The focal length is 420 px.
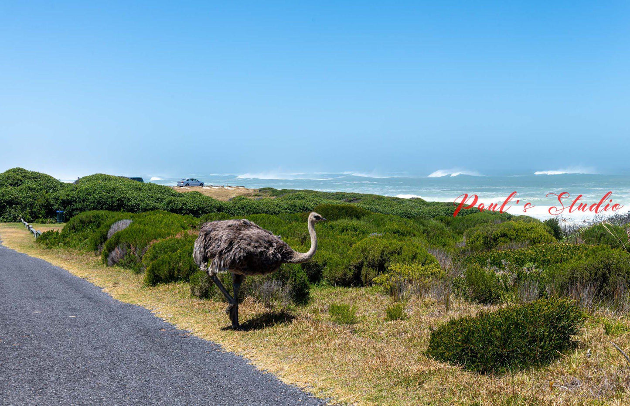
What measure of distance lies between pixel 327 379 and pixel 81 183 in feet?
109

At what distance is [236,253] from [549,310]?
15.3ft

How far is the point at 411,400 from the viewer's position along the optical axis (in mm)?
4617

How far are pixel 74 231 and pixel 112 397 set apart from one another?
15934 mm

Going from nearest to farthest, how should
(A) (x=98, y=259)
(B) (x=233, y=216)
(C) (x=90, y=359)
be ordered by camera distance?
(C) (x=90, y=359), (A) (x=98, y=259), (B) (x=233, y=216)

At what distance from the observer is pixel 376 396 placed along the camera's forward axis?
4.76 m

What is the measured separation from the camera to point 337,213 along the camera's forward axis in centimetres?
2142

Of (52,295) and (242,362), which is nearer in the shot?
(242,362)

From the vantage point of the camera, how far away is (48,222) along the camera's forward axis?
84.4 ft

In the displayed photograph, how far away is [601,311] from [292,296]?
5907 millimetres

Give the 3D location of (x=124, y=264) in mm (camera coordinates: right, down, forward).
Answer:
(-6037, 1939, 13328)

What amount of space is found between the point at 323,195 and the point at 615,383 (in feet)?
155

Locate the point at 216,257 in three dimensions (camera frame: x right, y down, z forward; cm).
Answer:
(-162, 89, 689)

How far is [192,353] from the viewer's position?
6230mm

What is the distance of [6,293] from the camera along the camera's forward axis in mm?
9711

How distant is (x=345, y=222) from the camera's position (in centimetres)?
1777

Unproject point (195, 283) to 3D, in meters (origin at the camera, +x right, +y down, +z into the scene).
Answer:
(-2.74, 1.86, 9.67)

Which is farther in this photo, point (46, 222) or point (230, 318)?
point (46, 222)

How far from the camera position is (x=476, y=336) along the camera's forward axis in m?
5.57

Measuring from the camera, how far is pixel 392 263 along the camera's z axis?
10875 millimetres

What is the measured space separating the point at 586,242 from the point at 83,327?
51.6 feet

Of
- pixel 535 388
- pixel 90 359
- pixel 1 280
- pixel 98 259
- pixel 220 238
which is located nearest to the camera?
pixel 535 388

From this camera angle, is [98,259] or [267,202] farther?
[267,202]
